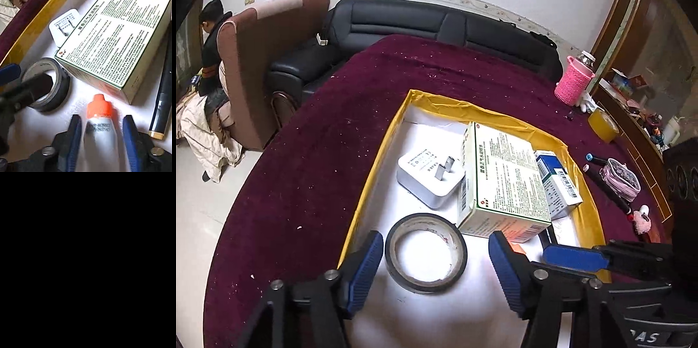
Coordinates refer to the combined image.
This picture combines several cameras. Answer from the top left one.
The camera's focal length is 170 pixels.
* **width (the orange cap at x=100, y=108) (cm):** 2.0
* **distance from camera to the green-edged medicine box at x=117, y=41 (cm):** 12.9
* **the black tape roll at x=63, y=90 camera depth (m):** 0.165
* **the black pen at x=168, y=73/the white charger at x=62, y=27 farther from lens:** white charger
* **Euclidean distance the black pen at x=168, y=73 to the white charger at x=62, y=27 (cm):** 12.5
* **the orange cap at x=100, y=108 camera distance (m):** 0.130
